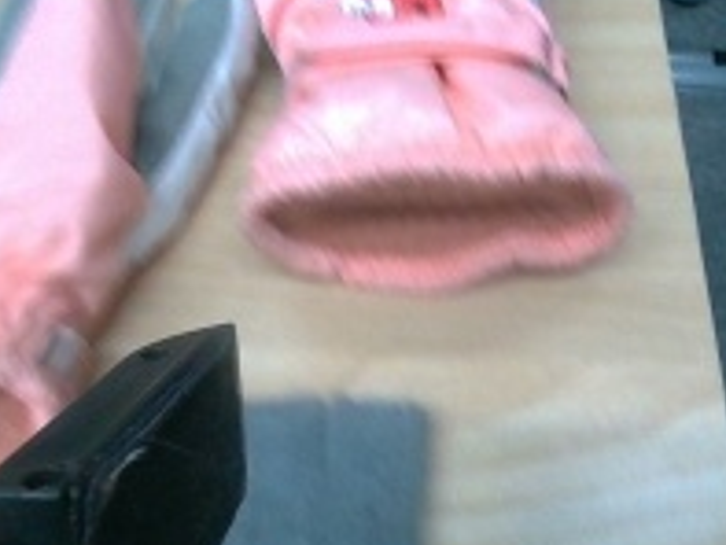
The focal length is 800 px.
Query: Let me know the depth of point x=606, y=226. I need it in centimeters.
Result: I'd estimate 21.0 centimeters.
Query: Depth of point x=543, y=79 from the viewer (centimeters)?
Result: That's 20.9 centimeters.
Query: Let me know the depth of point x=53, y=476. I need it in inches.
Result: It's 2.6 inches away.
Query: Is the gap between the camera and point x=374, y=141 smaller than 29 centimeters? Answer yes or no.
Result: Yes
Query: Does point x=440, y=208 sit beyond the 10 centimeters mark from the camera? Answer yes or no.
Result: Yes
